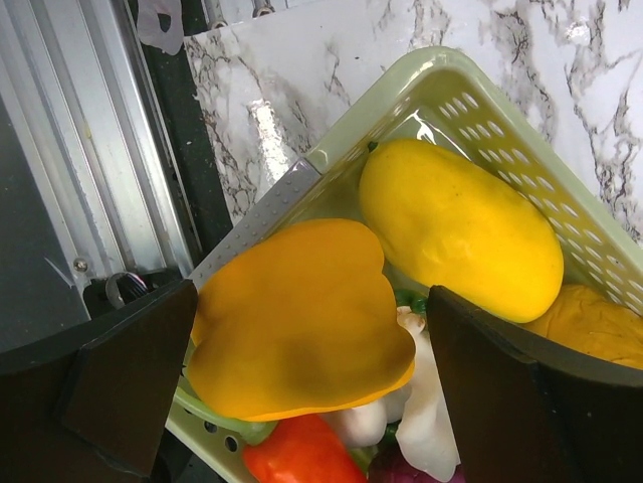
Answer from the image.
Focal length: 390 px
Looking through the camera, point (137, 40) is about 23.8 centimetres away.
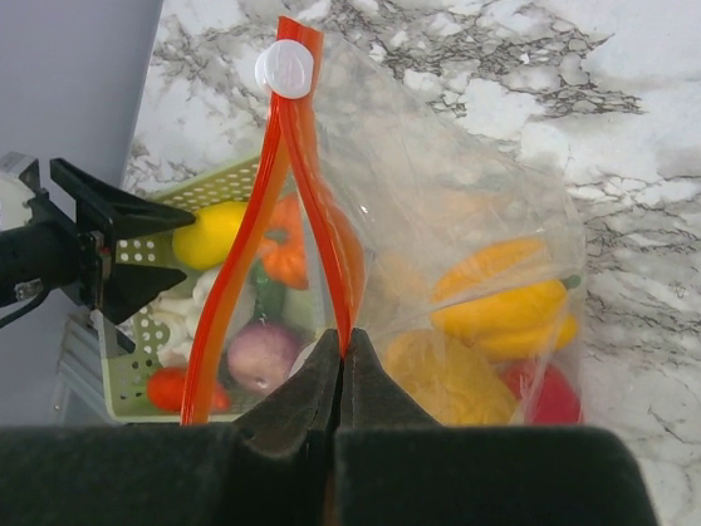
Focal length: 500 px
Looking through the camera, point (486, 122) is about 37.1 centimetres away.
